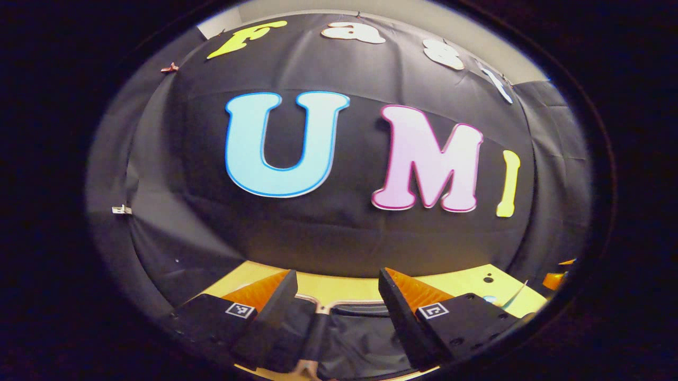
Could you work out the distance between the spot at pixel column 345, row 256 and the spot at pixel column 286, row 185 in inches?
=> 11.6
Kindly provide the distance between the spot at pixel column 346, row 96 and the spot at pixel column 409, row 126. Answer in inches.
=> 7.4
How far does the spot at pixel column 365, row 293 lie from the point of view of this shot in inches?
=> 18.0
